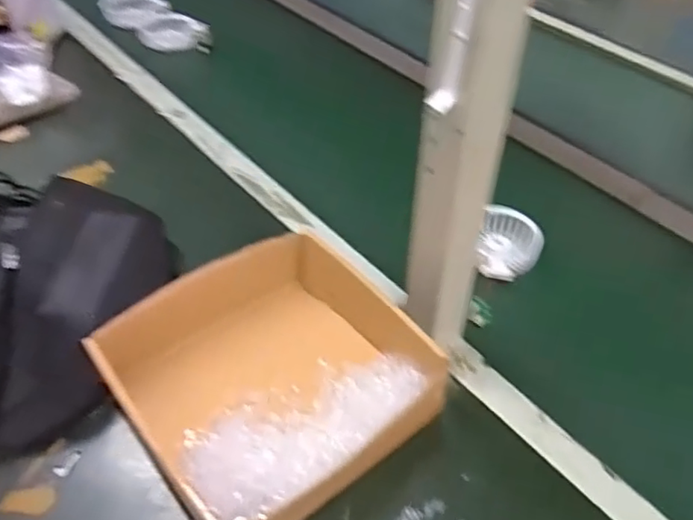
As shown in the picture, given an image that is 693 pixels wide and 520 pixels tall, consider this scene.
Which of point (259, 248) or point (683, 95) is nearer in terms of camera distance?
point (259, 248)

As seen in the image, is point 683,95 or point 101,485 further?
point 683,95

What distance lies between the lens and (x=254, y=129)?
0.838m

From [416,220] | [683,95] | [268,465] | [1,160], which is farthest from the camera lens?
[683,95]

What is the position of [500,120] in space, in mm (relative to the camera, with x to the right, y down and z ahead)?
(108, -96, 404)

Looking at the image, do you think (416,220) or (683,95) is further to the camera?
(683,95)

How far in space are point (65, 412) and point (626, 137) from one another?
44.73 inches

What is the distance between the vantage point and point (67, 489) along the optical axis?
1.523 ft

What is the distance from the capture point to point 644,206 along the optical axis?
731 millimetres

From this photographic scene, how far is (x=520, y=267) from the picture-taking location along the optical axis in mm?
632

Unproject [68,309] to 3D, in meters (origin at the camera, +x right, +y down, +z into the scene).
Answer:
(-0.230, 0.042, 0.524)

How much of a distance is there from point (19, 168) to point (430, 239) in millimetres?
560

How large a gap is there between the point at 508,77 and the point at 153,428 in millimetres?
379

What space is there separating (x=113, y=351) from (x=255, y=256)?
0.451ft

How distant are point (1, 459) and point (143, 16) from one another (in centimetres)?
82.7

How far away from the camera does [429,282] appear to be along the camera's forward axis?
488 mm

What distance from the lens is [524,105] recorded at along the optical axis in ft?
4.570

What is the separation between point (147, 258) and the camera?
0.601 m

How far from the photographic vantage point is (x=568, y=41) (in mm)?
1269

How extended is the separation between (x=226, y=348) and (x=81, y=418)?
0.402 ft

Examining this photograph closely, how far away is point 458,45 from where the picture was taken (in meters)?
0.367

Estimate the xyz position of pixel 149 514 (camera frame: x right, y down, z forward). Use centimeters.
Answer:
(-13.9, 18.2, 43.8)

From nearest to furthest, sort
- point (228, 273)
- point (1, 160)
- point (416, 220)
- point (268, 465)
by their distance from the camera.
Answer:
point (268, 465), point (416, 220), point (228, 273), point (1, 160)
